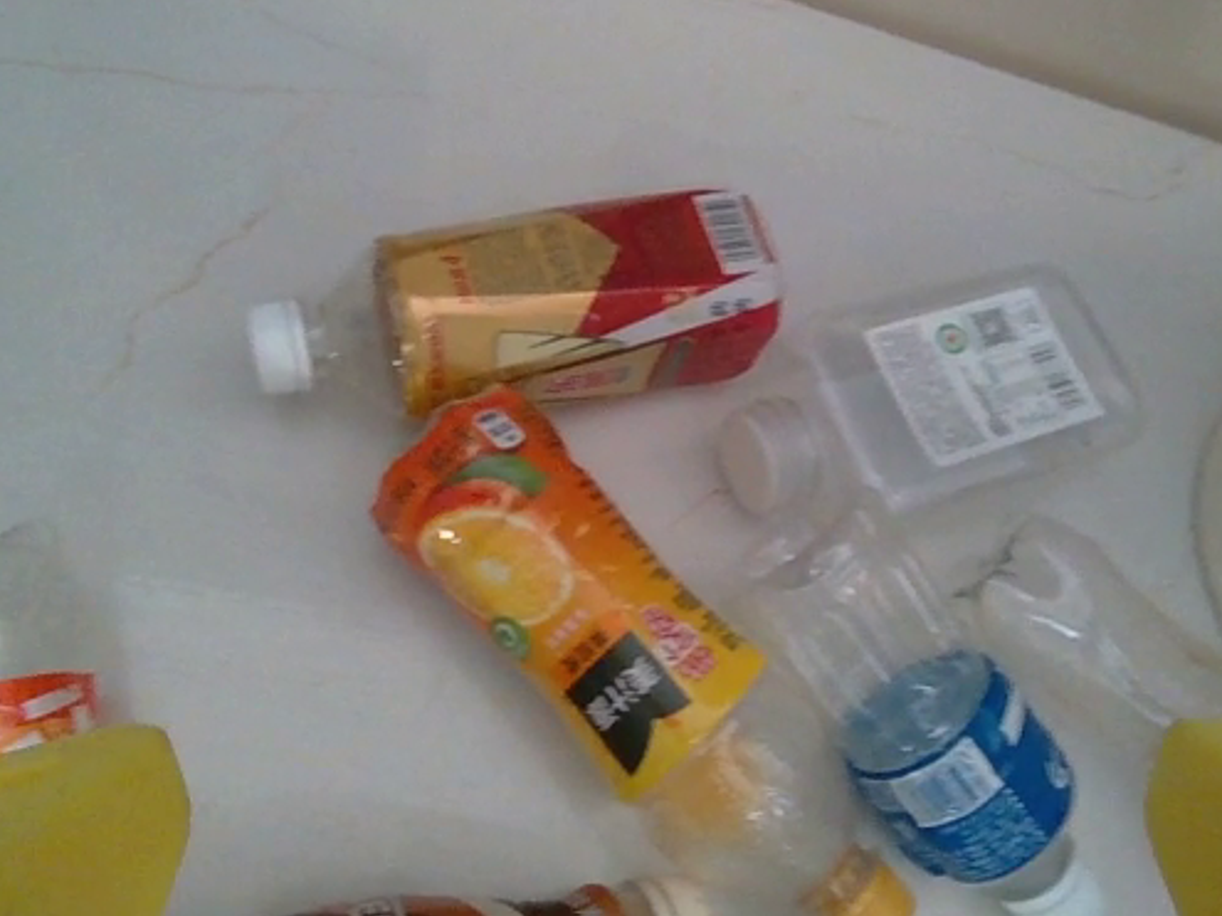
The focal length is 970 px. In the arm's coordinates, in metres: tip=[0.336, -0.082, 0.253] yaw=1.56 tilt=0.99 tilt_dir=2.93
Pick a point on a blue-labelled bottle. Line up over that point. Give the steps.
Blue-labelled bottle: pixel (959, 759)
Going straight down, the gripper lands at: (446, 892)
Error right in the picture ≈ 0.142 m
Error up in the picture ≈ 0.035 m
Picture right, in the arm's axes = (cos(yaw), sin(yaw)) = (cos(1.56), sin(1.56)) = (0.011, 1.000)
Picture up, in the arm's axes = (-sin(yaw), cos(yaw)) = (-1.000, 0.011)
Move = error right × picture right + error up × picture up = 0.142 × (0.011, 1.000) + 0.035 × (-1.000, 0.011) = (-0.033, 0.142) m
New position = tip + move = (0.336, -0.082) + (-0.033, 0.142) = (0.303, 0.060) m
Length of the move = √((-0.033)² + 0.142²) = 0.146 m
Lined up to begin with (within 0.02 m)? 0.146 ≥ 0.02, so no
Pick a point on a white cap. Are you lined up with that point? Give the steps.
White cap: pixel (282, 349)
Going straight down, the gripper lands at: (446, 892)
Error right in the picture ≈ -0.071 m
Error up in the picture ≈ 0.154 m
Picture right, in the arm's axes = (cos(yaw), sin(yaw)) = (cos(1.56), sin(1.56)) = (0.011, 1.000)
Picture up, in the arm's axes = (-sin(yaw), cos(yaw)) = (-1.000, 0.011)
Move = error right × picture right + error up × picture up = -0.071 × (0.011, 1.000) + 0.154 × (-1.000, 0.011) = (-0.155, -0.069) m
New position = tip + move = (0.336, -0.082) + (-0.155, -0.069) = (0.181, -0.151) m
Length of the move = √((-0.155)² + (-0.069)²) = 0.170 m
Lined up (within 0.02 m)? 0.170 ≥ 0.02, so no
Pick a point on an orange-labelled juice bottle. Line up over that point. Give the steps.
Orange-labelled juice bottle: pixel (564, 623)
Going straight down, the gripper lands at: (446, 892)
Error right in the picture ≈ 0.022 m
Error up in the picture ≈ 0.069 m
Picture right, in the arm's axes = (cos(yaw), sin(yaw)) = (cos(1.56), sin(1.56)) = (0.011, 1.000)
Picture up, in the arm's axes = (-sin(yaw), cos(yaw)) = (-1.000, 0.011)
Move = error right × picture right + error up × picture up = 0.022 × (0.011, 1.000) + 0.069 × (-1.000, 0.011) = (-0.069, 0.023) m
New position = tip + move = (0.336, -0.082) + (-0.069, 0.023) = (0.267, -0.059) m
Length of the move = √((-0.069)² + 0.023²) = 0.073 m
Lined up to begin with (within 0.02 m)? 0.073 ≥ 0.02, so no
